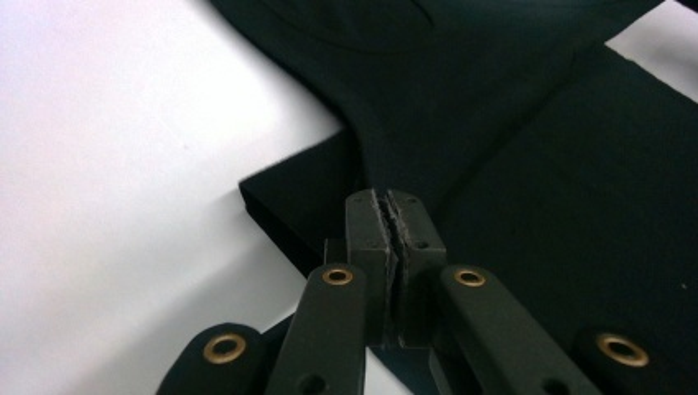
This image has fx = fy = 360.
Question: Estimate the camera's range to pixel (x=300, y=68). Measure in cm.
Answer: approximately 22.3 cm

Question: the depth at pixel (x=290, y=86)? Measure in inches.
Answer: approximately 8.6 in

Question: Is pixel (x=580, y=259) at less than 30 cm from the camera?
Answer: yes

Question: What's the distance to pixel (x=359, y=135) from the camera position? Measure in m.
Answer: approximately 0.198 m

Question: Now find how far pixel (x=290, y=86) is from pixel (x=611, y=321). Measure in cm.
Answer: approximately 21.8 cm

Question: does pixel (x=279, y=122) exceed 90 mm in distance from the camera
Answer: yes

